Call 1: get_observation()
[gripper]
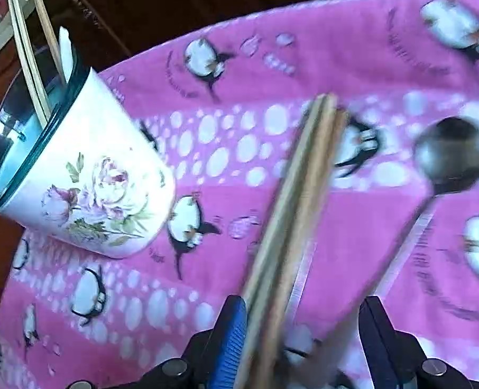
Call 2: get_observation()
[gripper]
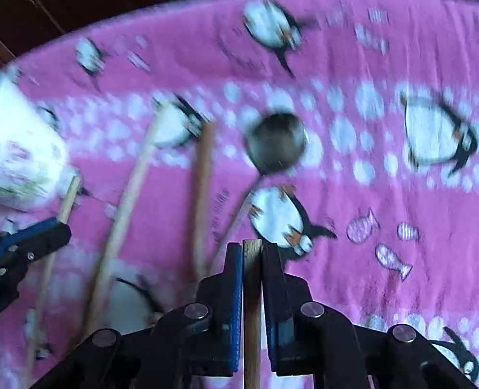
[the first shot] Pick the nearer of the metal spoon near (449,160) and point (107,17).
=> metal spoon near (449,160)
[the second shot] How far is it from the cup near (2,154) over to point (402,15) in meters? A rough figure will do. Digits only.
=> 0.32
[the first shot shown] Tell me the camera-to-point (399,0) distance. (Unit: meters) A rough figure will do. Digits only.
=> 0.17
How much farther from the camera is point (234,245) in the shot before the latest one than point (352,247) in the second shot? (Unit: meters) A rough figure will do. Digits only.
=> 0.04
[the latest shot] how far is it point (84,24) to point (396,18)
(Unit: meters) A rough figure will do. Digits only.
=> 0.96
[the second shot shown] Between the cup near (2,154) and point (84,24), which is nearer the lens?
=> cup near (2,154)
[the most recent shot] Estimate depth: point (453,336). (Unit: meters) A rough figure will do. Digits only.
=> 0.12
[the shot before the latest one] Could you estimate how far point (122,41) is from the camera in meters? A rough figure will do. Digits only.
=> 0.88
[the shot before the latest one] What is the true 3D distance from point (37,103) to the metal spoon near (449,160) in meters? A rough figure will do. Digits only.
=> 0.29
